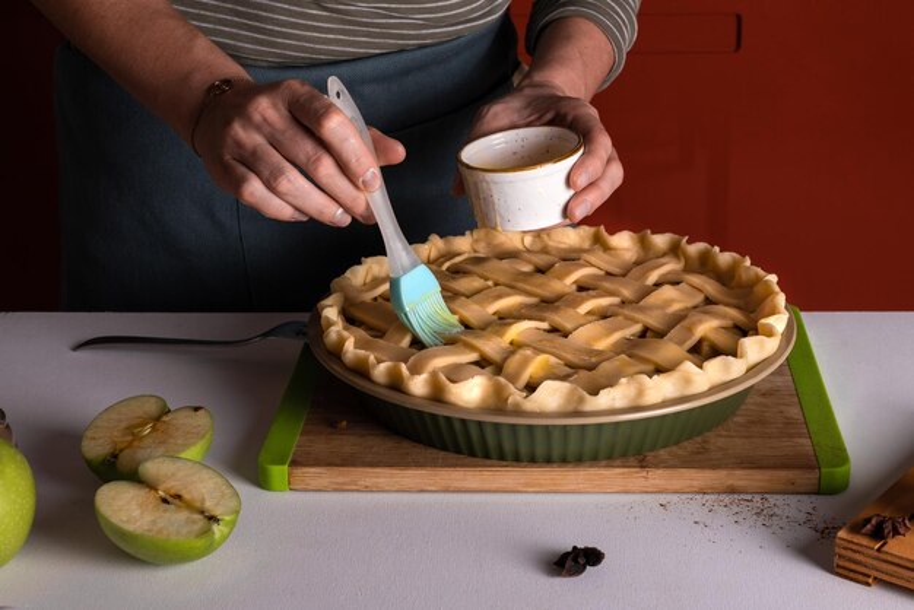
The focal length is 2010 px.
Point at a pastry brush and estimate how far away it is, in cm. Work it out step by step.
Location: (400, 254)
Endpoints: (333, 76), (435, 345)
Span in pixels = sqrt((435 - 333)^2 + (345 - 76)^2) = 288 px
True span ≈ 17.4 cm
Depth = focal length * true span / span in pixels = 2010 * 17.4 / 288 = 121.4 cm
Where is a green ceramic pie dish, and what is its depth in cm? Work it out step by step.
Location: (549, 426)
Endpoints: (313, 352), (729, 413)
Span in pixels = sqrt((729 - 313)^2 + (413 - 352)^2) = 420 px
True span ≈ 24.0 cm
Depth = focal length * true span / span in pixels = 2010 * 24.0 / 420 = 114.9 cm
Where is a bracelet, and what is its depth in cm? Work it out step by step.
Location: (206, 104)
Endpoints: (190, 146), (222, 79)
Span in pixels = sqrt((222 - 190)^2 + (146 - 79)^2) = 74 px
True span ≈ 4.7 cm
Depth = focal length * true span / span in pixels = 2010 * 4.7 / 74 = 127.7 cm
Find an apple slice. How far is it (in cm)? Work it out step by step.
Location: (168, 511)
Endpoints: (95, 514), (240, 507)
Span in pixels = sqrt((240 - 95)^2 + (514 - 507)^2) = 145 px
True span ≈ 7.8 cm
Depth = focal length * true span / span in pixels = 2010 * 7.8 / 145 = 108.1 cm
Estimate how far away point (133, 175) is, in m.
1.52
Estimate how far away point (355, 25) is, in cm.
144.7
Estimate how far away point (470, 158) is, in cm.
125.6
